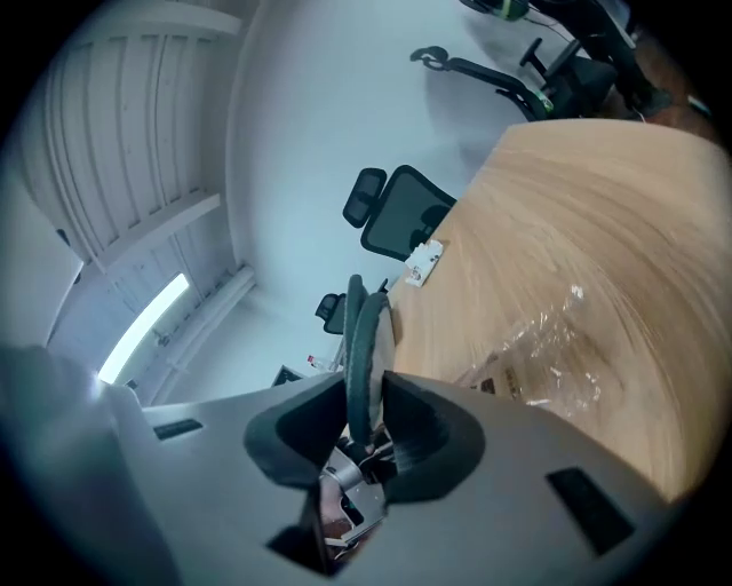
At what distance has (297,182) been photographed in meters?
1.39

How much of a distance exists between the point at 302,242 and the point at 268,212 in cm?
52.3

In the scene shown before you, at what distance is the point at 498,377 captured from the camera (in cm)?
16.8

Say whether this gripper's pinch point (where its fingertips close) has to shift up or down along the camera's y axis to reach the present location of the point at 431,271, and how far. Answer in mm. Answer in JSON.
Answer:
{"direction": "up", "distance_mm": 119}

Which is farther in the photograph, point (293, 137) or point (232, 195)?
point (232, 195)

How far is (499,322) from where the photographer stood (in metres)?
0.21

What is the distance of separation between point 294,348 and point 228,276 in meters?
1.65

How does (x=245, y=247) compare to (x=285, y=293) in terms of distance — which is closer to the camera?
(x=245, y=247)

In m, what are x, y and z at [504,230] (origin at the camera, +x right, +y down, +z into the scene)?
(0.263, -0.113, 0.260)

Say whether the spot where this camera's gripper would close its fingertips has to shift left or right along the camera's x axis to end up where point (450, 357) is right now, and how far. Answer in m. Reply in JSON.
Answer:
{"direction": "right", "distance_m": 0.162}

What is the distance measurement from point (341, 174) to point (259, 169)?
0.91m

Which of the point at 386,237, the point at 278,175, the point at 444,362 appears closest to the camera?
the point at 444,362

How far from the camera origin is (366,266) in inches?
72.31

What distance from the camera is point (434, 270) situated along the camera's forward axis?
0.55 meters

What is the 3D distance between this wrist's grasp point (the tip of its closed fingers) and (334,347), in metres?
2.99

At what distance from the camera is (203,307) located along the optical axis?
2.05 metres

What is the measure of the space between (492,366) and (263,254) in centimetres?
260.7

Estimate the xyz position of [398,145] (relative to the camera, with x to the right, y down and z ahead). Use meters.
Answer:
(0.247, -1.035, 1.008)

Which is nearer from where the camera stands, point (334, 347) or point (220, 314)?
point (220, 314)

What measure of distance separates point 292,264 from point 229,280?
1275mm

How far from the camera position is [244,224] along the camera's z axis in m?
1.91

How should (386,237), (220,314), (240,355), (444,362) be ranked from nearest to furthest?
(444,362)
(386,237)
(220,314)
(240,355)

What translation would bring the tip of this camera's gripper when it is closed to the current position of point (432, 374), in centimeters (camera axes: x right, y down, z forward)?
(14.2, 11.0, 19.9)

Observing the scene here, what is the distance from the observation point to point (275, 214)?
1.70 meters

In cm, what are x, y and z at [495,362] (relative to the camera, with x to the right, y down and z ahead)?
(17.0, 9.2, 18.3)

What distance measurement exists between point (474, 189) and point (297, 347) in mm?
3017

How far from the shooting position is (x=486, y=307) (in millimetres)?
246
